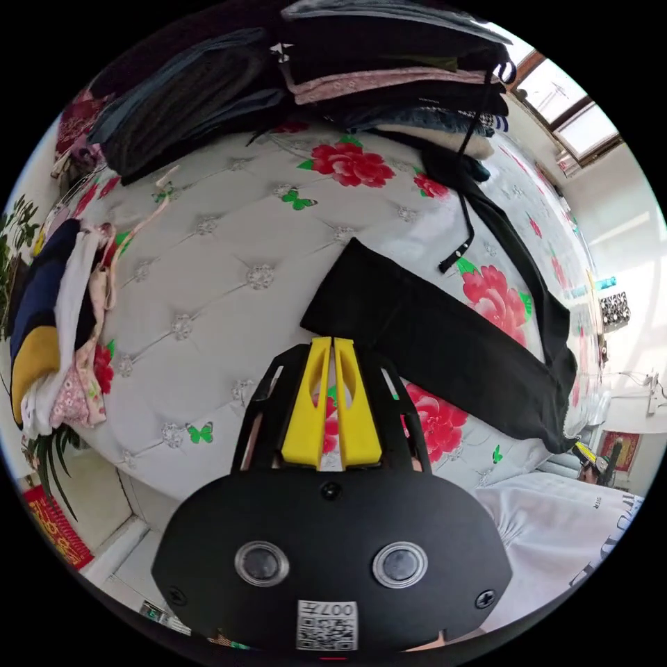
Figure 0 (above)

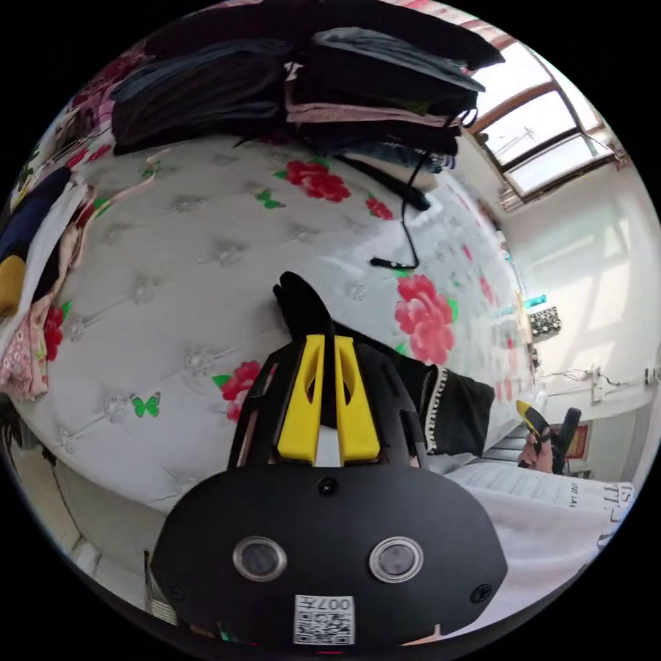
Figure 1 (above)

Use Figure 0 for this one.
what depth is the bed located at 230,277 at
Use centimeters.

The estimated depth of the bed located at 230,277 from the camera is 20.6 centimetres.

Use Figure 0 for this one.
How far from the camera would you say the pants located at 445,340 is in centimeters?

The pants located at 445,340 have a depth from the camera of 23.6 centimetres.

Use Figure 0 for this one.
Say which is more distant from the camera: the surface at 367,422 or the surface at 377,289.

Of the surface at 367,422 and the surface at 377,289, the more distant from the viewpoint is the surface at 377,289.

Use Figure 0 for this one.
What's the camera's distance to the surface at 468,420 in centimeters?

The distance from the camera to the surface at 468,420 comes out to 23.2 centimetres.

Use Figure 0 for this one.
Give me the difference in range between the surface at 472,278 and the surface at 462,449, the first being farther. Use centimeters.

The depth of the surface at 472,278 minus the depth of the surface at 462,449 comes out to 3.5 centimetres.

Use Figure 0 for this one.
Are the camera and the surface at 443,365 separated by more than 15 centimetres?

yes

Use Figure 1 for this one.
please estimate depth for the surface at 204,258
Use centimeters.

Measured from the camera, the surface at 204,258 is 20.1 centimetres away.

